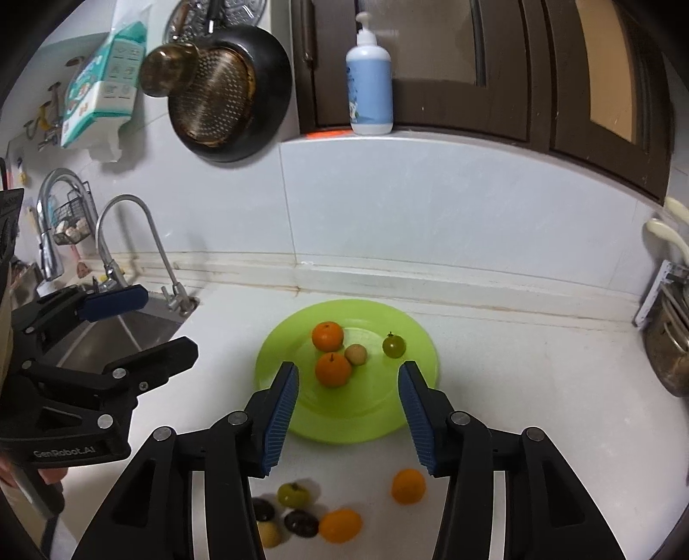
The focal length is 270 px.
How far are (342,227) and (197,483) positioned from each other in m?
0.389

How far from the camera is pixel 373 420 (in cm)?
25.0

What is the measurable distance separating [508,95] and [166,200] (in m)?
0.637

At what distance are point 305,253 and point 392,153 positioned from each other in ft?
0.701

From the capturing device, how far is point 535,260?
33.9cm

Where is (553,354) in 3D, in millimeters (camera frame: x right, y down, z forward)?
(308, 88, 303)

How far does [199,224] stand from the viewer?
439mm

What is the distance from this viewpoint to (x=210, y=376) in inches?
12.37

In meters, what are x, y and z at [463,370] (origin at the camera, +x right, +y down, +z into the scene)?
(0.146, 0.095, 0.306)

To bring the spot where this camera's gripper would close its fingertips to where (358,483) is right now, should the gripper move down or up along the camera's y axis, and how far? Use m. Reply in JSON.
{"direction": "down", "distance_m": 0.142}

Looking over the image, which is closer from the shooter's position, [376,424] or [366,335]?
[376,424]

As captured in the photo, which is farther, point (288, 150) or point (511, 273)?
point (511, 273)

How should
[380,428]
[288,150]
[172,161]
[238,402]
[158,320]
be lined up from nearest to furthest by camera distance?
[380,428]
[238,402]
[288,150]
[172,161]
[158,320]

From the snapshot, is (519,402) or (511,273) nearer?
(519,402)

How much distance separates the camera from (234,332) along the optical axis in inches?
15.05

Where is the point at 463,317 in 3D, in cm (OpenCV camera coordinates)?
(17.7, 3.3, 38.3)

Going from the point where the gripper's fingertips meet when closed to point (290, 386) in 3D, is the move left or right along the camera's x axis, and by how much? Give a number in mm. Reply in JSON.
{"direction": "left", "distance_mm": 25}

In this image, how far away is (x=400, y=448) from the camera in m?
0.235

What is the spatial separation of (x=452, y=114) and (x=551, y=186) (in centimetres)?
17.7

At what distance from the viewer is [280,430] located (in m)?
0.081

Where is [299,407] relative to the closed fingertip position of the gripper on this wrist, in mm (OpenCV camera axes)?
(-54, 85, 139)

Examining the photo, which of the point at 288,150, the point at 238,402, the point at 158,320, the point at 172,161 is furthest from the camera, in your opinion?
the point at 158,320

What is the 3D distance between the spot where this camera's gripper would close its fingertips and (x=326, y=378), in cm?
16.4

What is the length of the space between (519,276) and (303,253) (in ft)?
1.171

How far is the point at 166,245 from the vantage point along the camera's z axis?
0.494 m

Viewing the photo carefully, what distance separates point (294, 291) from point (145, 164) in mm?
422

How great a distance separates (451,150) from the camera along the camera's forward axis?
282 millimetres
